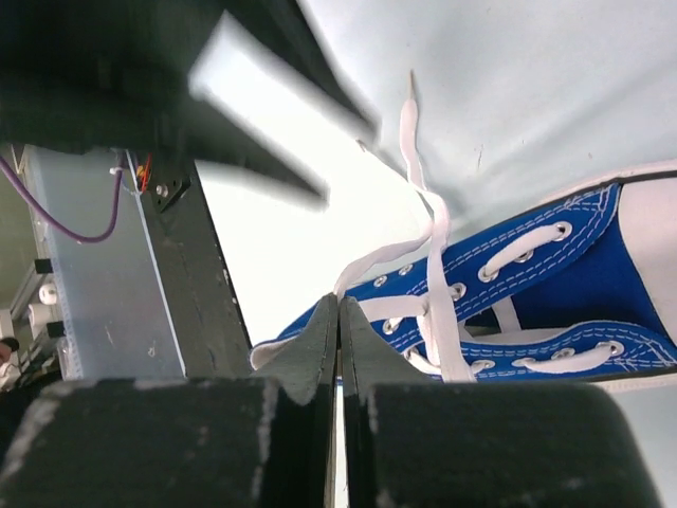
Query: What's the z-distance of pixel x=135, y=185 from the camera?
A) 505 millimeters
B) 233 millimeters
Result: A
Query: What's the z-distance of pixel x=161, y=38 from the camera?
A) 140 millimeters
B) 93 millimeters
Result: A
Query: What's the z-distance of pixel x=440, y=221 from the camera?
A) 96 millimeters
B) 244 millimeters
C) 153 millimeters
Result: B
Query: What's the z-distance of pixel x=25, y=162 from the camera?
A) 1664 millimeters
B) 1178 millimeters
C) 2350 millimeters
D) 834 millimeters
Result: D
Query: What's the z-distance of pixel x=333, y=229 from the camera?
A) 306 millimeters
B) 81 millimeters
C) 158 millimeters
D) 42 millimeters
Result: A
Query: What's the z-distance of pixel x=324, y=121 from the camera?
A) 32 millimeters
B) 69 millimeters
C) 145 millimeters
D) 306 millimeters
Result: D
